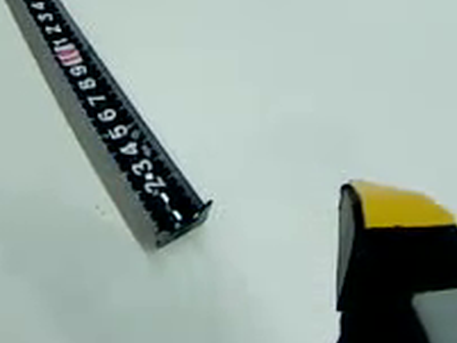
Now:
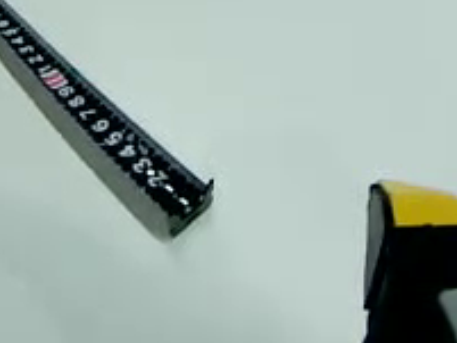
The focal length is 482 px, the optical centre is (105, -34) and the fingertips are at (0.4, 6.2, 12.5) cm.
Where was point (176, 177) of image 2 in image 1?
[175, 187]
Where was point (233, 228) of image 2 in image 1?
[222, 250]
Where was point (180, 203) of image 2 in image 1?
[173, 216]
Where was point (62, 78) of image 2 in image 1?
[77, 55]
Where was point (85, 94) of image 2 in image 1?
[97, 77]
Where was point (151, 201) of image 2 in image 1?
[143, 208]
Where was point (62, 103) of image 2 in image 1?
[72, 83]
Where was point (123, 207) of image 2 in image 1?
[115, 209]
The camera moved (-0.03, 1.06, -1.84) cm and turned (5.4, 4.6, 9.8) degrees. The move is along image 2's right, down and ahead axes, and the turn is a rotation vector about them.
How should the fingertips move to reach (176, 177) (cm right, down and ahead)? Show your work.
Match in image 1: (175, 187)
Lens distortion: large, but it has little effect on this depth
Without the rotation = (175, 187) rotated by (-5.4, -4.6, -9.8) degrees = (180, 229)
Parallax in y = 229 - 177 = 52 px
Pixels from centre = 229 - (-34) = 263 px
Depth = (focal length * move down - pixels from centre * move ahead) / parallax = (482 * 1.06 - 263 * (-1.84)) / 52 = (510.92 - (-483.92)) / 52 = 994.84 / 52 = 19.1 cm
Right of the camera ≈ 3.0 cm
Down from the camera ≈ 9.0 cm
Offset = (right, down, depth) - fingertips = (3.0, 9.0, 19.1) - (0.4, 6.2, 12.5) = (2.6, 2.8, 6.6) cm
Would closing now pinch that exact spot? no
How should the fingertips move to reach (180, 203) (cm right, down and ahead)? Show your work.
Match in image 1: (173, 216)
Lens distortion: large, but it has little effect on this depth
Without the rotation = (173, 216) rotated by (-5.4, -4.6, -9.8) degrees = (184, 260)
Parallax in y = 260 - 203 = 57 px
Pixels from centre = 260 - (-34) = 294 px
Depth = (focal length * move down - pixels from centre * move ahead) / parallax = (482 * 1.06 - 294 * (-1.84)) / 57 = (510.92 - (-540.96)) / 57 = 1051.88 / 57 = 18.5 cm
Right of the camera ≈ 3.2 cm
Down from the camera ≈ 10.1 cm
Offset = (right, down, depth) - fingertips = (3.2, 10.1, 18.5) - (0.4, 6.2, 12.5) = (2.8, 3.9, 6.0) cm
Would closing now pinch that exact spot? no
